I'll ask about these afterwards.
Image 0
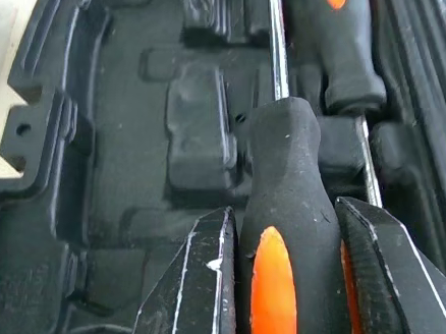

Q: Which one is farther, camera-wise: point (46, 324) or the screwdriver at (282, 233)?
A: point (46, 324)
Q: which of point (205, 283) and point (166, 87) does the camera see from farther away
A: point (166, 87)
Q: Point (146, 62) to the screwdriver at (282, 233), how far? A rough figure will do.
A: ~11 cm
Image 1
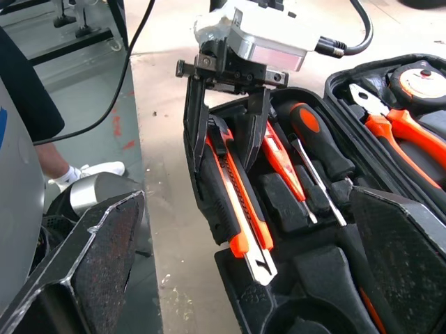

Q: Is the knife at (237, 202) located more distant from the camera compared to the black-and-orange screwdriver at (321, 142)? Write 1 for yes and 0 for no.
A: 0
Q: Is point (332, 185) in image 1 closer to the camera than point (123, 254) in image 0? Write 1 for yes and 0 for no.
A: 0
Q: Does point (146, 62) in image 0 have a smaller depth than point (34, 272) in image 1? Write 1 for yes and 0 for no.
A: 0
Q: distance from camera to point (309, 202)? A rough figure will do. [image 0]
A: ~8 cm
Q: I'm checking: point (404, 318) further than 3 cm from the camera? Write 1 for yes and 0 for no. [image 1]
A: 1
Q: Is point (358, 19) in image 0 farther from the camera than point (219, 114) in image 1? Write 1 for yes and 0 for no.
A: 0
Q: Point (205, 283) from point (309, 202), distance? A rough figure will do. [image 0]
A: ~3 cm
